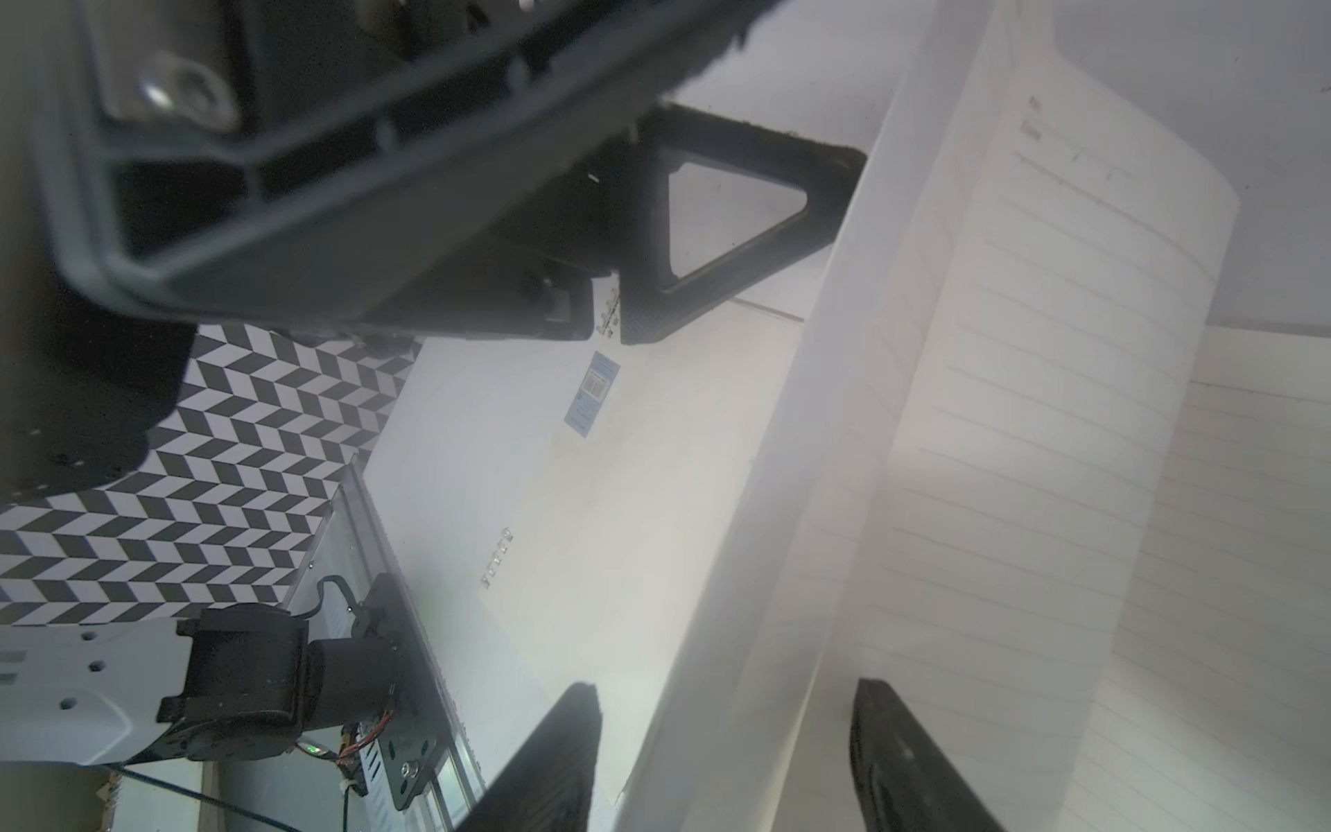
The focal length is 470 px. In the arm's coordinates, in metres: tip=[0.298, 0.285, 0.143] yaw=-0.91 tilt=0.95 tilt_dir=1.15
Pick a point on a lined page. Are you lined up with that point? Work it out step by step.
Lined page: pixel (1014, 500)
Where the gripper would land if lowered straight down: (858, 645)
Error right in the image ~ 0.060 m
Error up in the image ~ 0.037 m
Image right, in the arm's axes = (cos(yaw), sin(yaw)) = (cos(-0.91), sin(-0.91)) = (0.614, -0.790)
Image up, in the arm's axes = (-sin(yaw), cos(yaw)) = (0.790, 0.614)
Move = error right * image right + error up * image up = 0.060 * (0.614, -0.790) + 0.037 * (0.790, 0.614) = (0.066, -0.025) m
Target = tip + move = (0.298, 0.285) + (0.066, -0.025) = (0.364, 0.260) m
Length of the move = sqrt(0.066**2 + (-0.025)**2) = 0.071 m
Lined up (within 0.02 m)? 0.071 >= 0.02, so no
